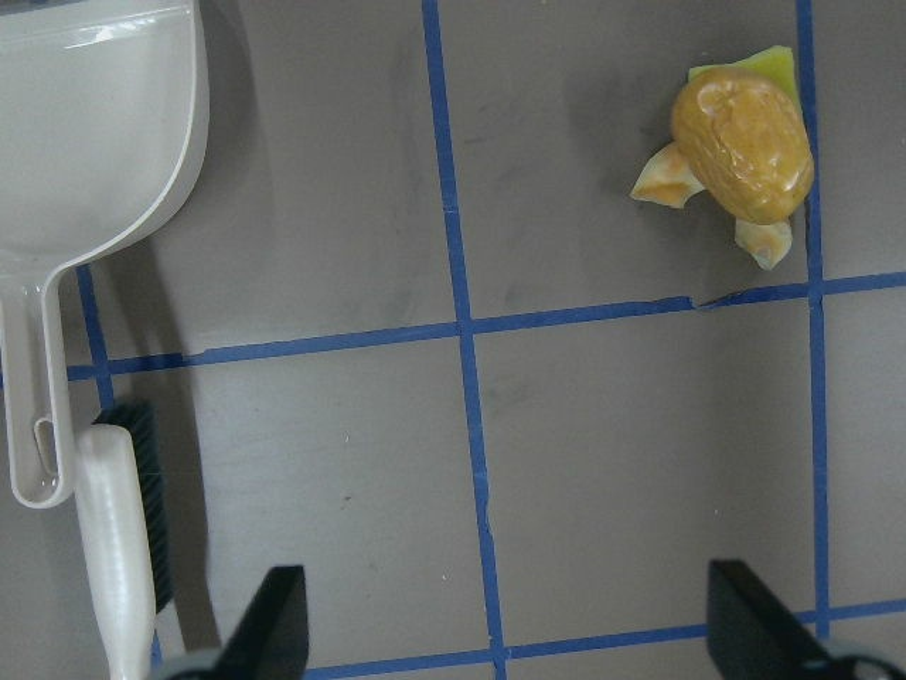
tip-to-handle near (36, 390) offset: 0.246 m left, 0.010 m up, 0.201 m forward
